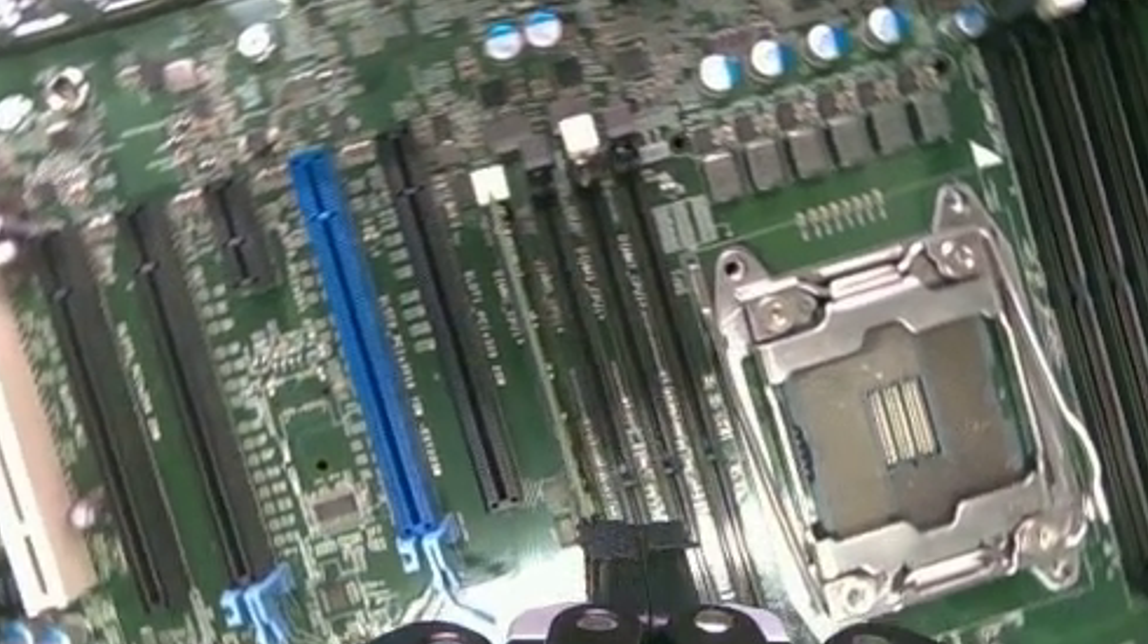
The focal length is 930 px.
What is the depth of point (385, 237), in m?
0.218
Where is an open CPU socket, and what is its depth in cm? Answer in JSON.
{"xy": [907, 415], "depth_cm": 22.1}
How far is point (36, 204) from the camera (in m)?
0.214
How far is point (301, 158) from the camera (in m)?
0.208
